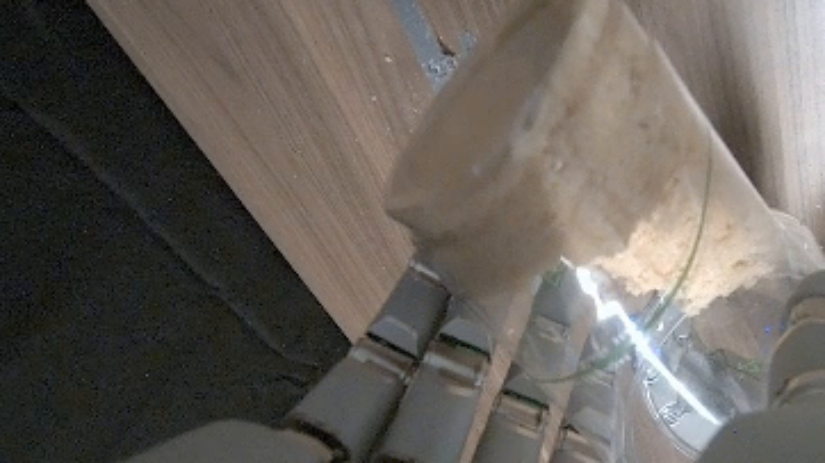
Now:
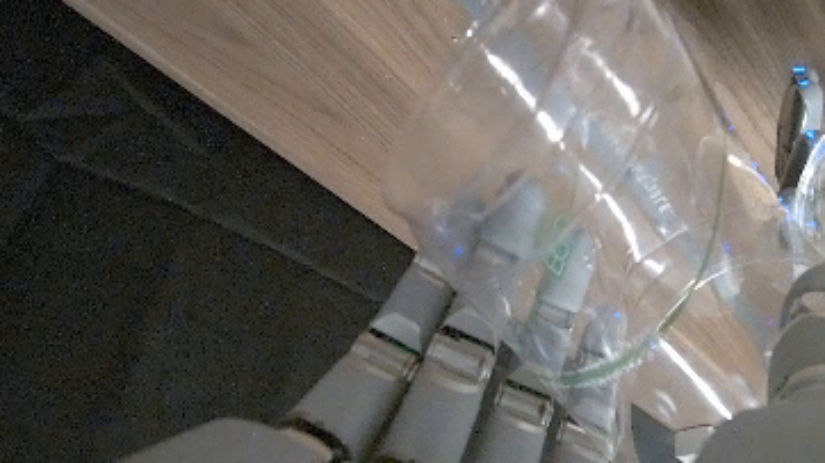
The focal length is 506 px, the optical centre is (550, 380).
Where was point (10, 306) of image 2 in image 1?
out of view
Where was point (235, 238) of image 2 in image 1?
[50, 146]
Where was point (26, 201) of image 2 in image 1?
out of view
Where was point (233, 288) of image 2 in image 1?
[17, 197]
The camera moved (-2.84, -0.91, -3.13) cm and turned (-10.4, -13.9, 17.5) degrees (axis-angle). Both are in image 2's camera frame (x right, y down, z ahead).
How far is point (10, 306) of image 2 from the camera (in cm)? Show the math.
Same point in image 1: out of view, so can't triangulate
Depth ≈ 36.0 cm
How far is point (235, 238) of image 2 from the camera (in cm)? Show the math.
Same point in image 1: (50, 146)
Lens distortion: small, but non-square pixels can throw off triangulation
Depth ≈ 47.3 cm
